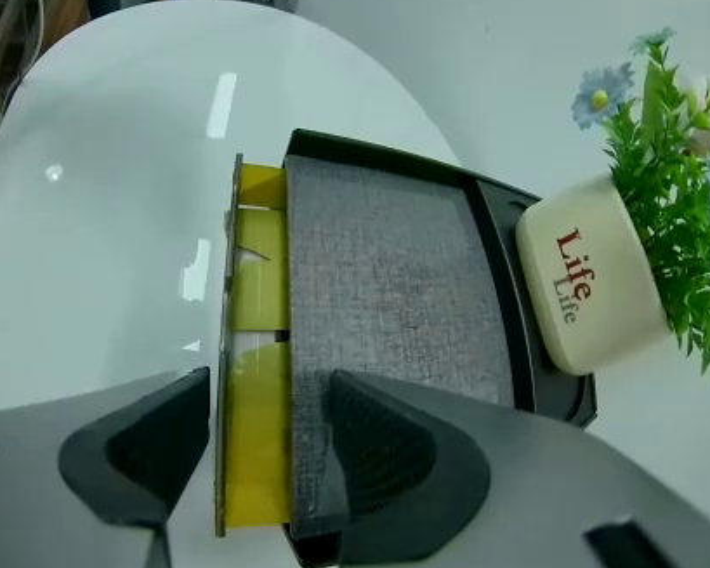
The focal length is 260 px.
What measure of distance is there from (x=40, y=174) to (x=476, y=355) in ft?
1.168

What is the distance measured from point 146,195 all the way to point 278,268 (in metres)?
0.135

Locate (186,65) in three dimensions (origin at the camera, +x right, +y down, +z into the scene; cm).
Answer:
(-18.1, -25.7, 19.9)

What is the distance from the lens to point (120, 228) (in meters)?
0.132

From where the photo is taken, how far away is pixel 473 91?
13.70 inches

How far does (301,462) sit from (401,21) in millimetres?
800

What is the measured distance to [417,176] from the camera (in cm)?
18.2

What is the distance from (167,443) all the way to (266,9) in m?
0.610

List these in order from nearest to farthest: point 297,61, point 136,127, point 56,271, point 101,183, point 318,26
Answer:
point 56,271 < point 101,183 < point 136,127 < point 297,61 < point 318,26

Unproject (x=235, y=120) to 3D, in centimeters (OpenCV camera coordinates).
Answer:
(-10.9, -15.9, 20.6)

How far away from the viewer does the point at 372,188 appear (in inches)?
6.16

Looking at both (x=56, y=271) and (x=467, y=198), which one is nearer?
(x=56, y=271)

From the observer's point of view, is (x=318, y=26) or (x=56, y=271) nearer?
(x=56, y=271)

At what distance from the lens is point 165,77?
0.182 meters

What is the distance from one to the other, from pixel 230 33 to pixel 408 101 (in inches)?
11.51

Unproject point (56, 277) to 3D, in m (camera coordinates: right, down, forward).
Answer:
(-0.191, 0.003, 0.102)

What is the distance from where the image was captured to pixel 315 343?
0.376 feet

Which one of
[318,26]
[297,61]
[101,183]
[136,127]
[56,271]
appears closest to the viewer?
[56,271]

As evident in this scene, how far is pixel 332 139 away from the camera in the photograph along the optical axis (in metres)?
0.131

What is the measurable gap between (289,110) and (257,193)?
190mm

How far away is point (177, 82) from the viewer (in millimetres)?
188

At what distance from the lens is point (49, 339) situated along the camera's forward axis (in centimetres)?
9.3

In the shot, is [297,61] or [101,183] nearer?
[101,183]
